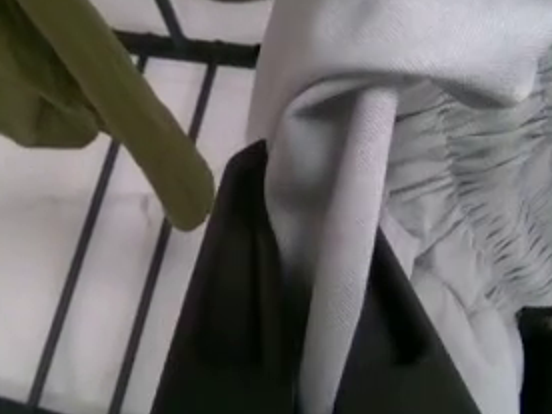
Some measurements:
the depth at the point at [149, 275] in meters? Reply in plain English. Somewhere near 1.128 m.
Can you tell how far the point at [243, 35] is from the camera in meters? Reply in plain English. Around 1.279 m.
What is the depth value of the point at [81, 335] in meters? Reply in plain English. Depth: 1.107 m.
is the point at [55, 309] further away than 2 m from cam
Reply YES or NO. NO
